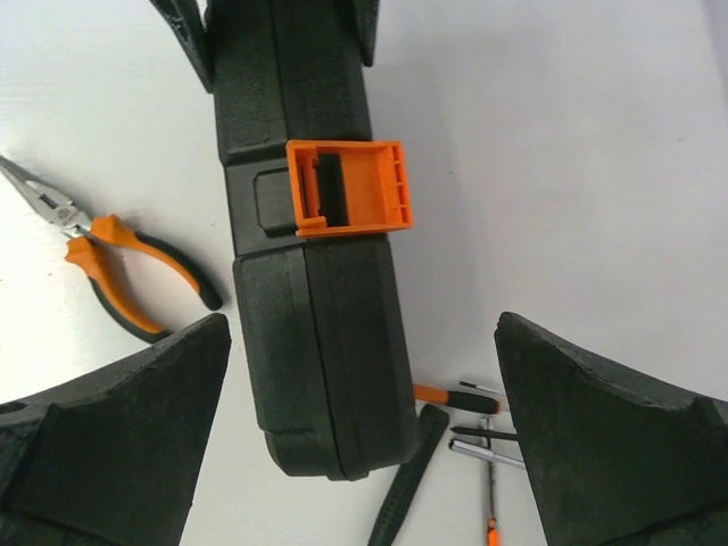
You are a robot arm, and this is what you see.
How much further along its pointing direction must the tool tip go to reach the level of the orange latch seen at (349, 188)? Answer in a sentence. Moving straight along its axis, the tool tip reaches the level of the orange latch seen at (349, 188) after 5.9 centimetres.
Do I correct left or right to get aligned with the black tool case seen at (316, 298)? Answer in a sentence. Aligning the TCP with the black tool case seen at (316, 298) requires a shift to the left.
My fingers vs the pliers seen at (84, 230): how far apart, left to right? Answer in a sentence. I need to move sideways to line up with the pliers seen at (84, 230), and the move is 17.4 centimetres left.
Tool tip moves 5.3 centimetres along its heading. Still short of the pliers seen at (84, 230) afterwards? yes
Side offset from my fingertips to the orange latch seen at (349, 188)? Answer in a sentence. The lateral offset of the orange latch seen at (349, 188) from the gripper fingertips is 0.5 centimetres left.
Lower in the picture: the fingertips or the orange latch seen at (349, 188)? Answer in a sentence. The fingertips are lower in the picture.
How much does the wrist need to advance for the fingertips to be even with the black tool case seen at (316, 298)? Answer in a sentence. To be level with the black tool case seen at (316, 298), the gripper must still advance 2.2 centimetres.
